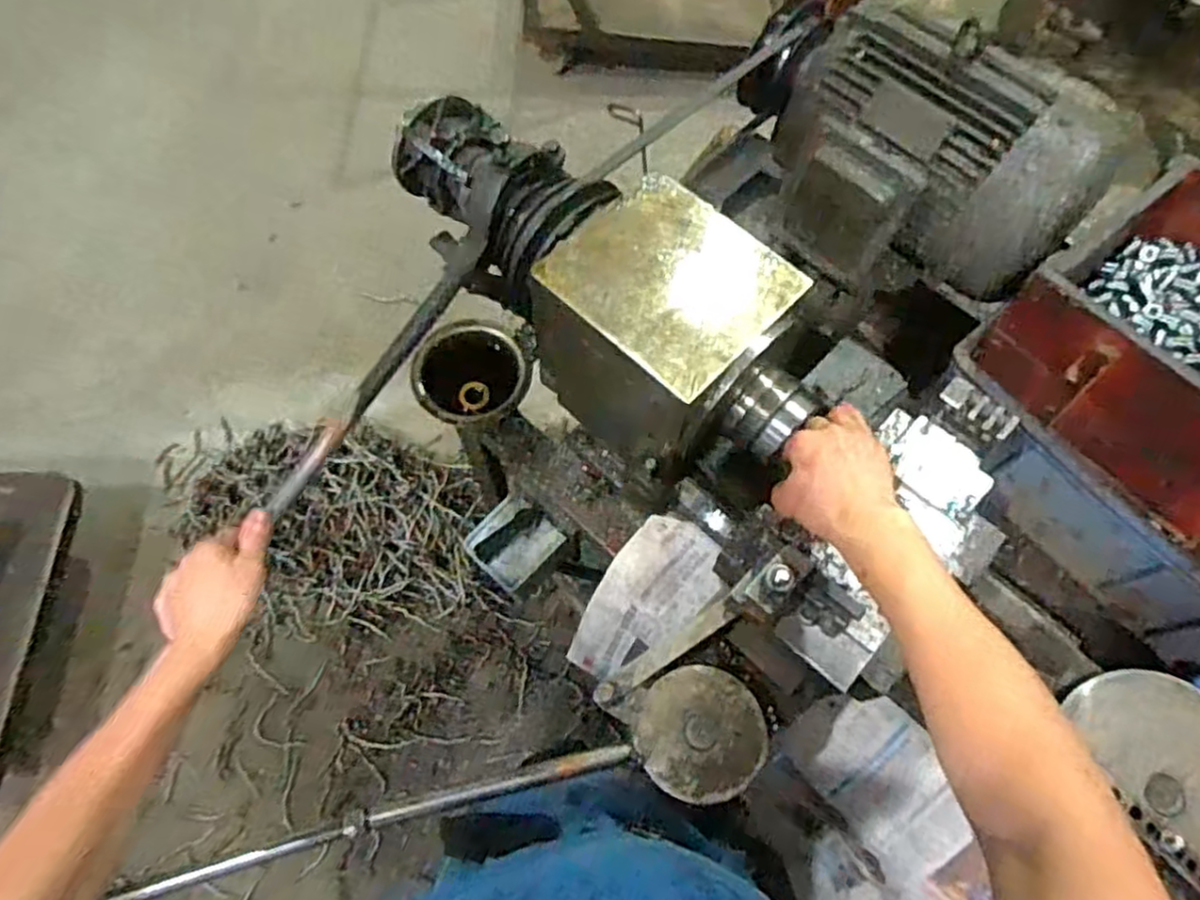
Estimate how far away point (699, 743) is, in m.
0.558
